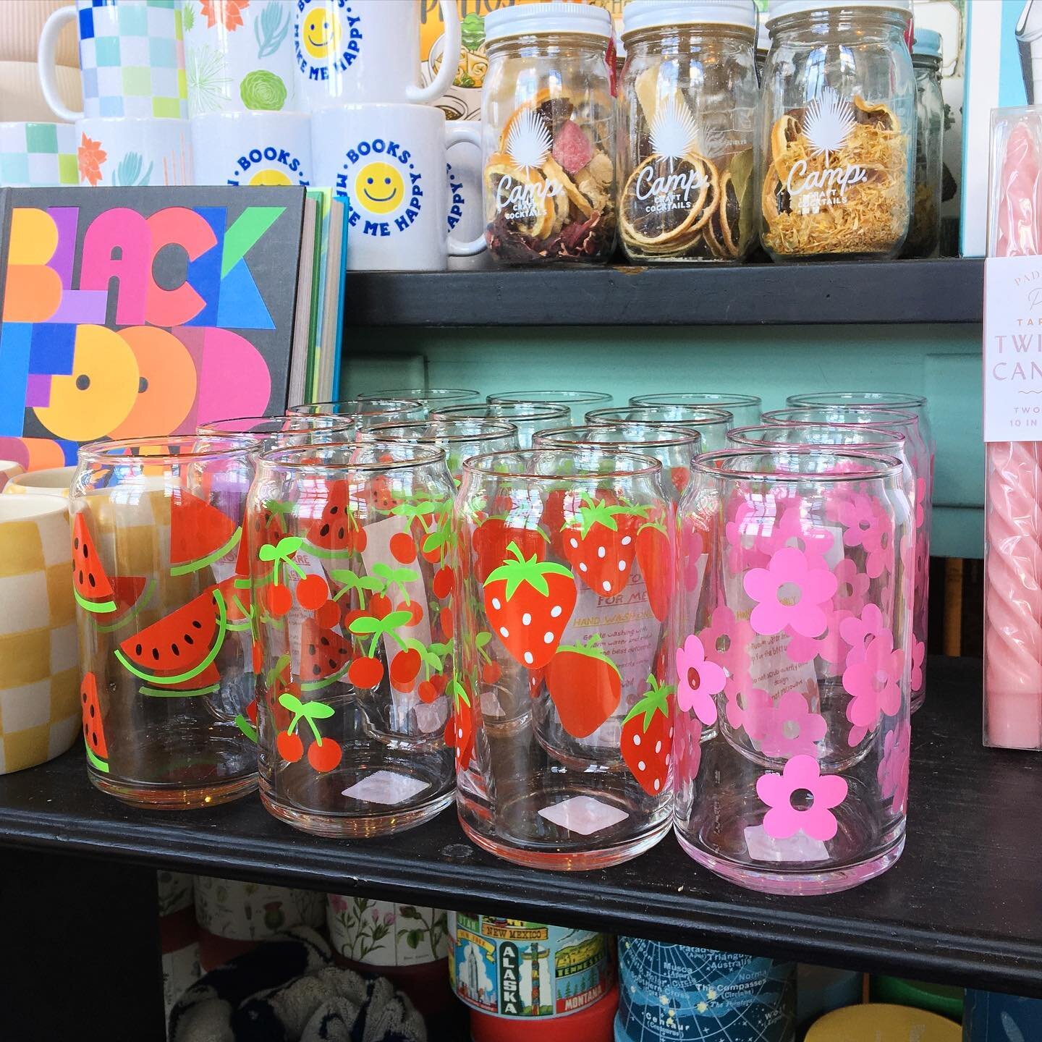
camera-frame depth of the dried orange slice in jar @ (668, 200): 78.6 cm
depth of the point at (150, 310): 84.3 cm
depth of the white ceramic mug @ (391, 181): 85.9 cm
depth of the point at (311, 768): 66.8 cm
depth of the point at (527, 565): 62.6 cm
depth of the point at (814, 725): 61.6 cm
